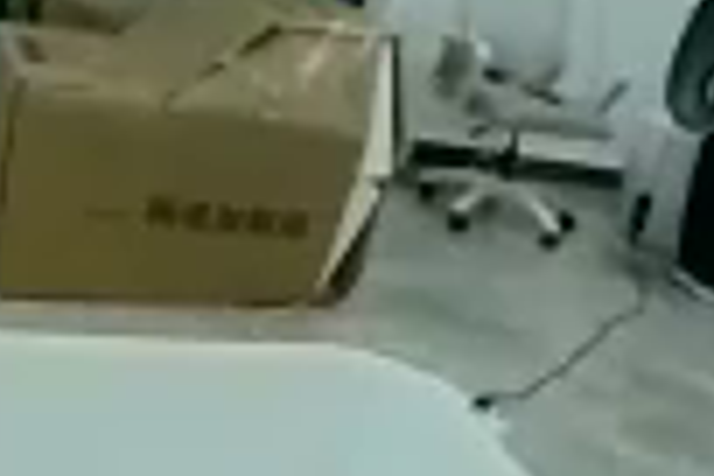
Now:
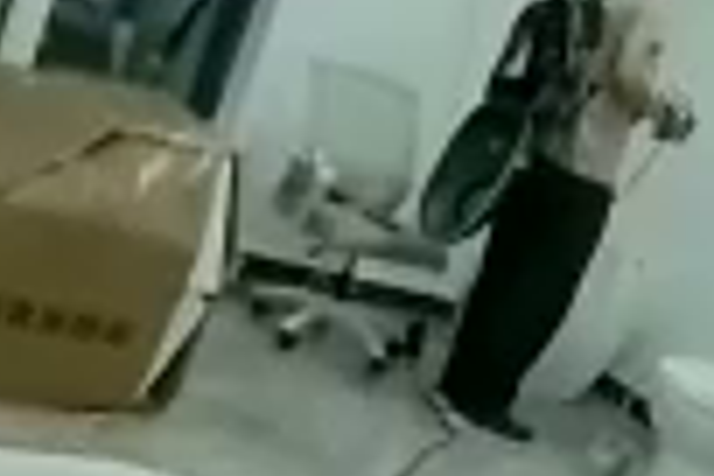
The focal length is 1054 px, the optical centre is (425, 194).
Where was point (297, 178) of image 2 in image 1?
[454, 58]
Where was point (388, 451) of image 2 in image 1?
[570, 323]
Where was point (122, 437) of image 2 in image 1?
[309, 326]
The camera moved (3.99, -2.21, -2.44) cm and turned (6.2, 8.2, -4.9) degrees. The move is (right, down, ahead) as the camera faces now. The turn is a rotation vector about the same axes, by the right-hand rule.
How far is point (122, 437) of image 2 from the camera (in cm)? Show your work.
Match in image 1: (309, 326)
Lens distortion: too large to triangulate
Depth ≈ 217.4 cm
